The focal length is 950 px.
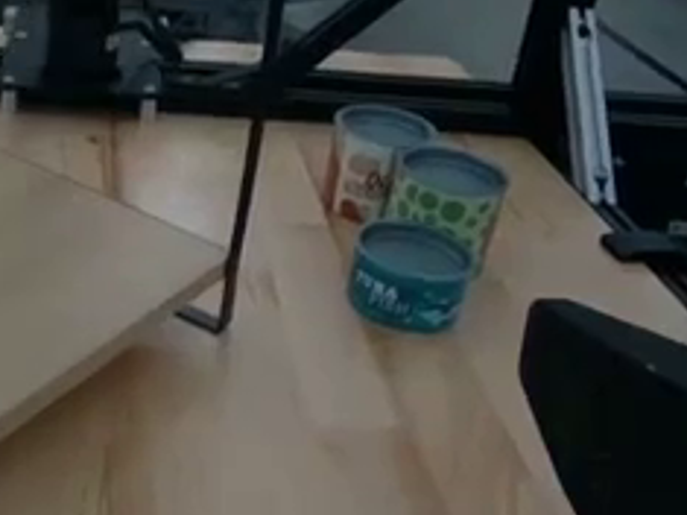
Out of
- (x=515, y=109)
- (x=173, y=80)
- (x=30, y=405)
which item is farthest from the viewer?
(x=515, y=109)

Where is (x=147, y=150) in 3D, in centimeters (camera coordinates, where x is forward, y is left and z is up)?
(68.1, 14.3, 7.8)

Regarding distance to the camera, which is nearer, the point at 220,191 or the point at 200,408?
the point at 200,408

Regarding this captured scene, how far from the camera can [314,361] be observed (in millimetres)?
498

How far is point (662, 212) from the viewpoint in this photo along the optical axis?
87.9 cm

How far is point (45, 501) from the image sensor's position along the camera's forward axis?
37.4 cm

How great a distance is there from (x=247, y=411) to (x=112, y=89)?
14.11 inches

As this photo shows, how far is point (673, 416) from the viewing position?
0.095m

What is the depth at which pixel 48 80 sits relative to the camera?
2.295 ft

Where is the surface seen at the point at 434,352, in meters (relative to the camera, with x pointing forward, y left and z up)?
(0.526, -0.044, -0.049)

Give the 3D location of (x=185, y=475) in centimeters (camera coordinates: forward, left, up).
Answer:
(40.6, 6.8, -9.3)

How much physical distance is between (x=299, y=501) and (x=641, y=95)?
610mm

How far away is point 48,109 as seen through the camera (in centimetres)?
71.3

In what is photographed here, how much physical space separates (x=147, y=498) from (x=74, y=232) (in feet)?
0.488

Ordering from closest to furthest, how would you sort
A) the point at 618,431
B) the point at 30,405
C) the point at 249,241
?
the point at 618,431, the point at 30,405, the point at 249,241

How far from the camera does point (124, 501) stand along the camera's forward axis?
15.15 inches

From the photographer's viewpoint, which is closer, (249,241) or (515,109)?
(249,241)

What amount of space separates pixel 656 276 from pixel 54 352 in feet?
1.344

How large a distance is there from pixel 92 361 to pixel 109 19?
1.307 ft

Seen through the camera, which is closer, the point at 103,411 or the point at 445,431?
the point at 103,411

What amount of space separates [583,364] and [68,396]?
361mm

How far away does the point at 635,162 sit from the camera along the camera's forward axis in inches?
33.71

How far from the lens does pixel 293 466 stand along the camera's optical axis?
0.428 m
